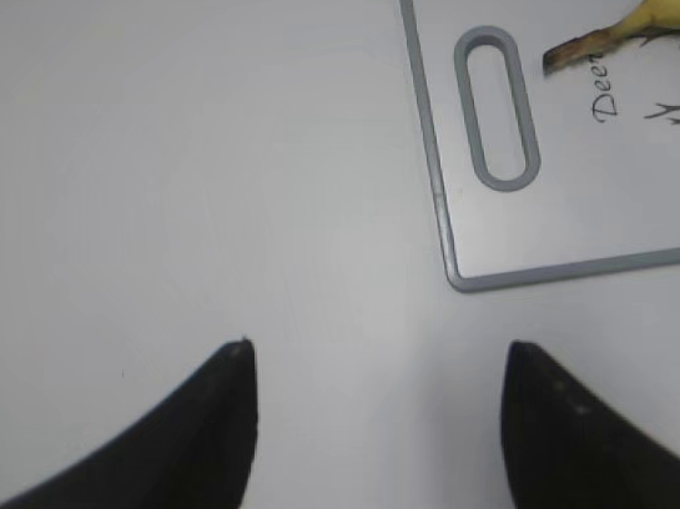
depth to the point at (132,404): 39.5cm.
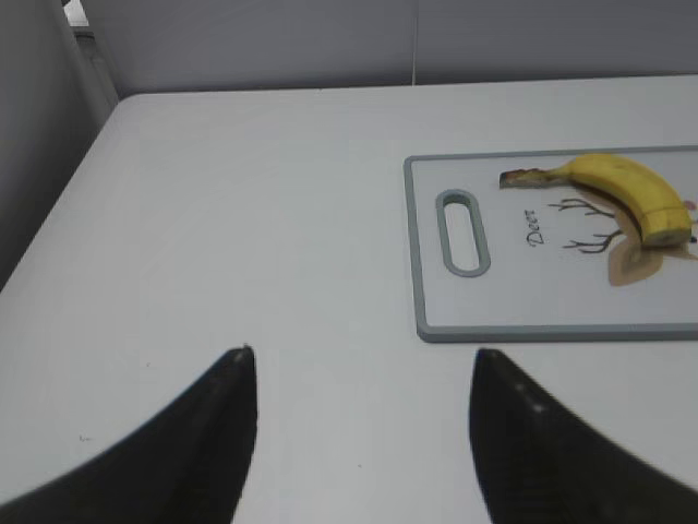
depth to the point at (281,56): 68.9cm.
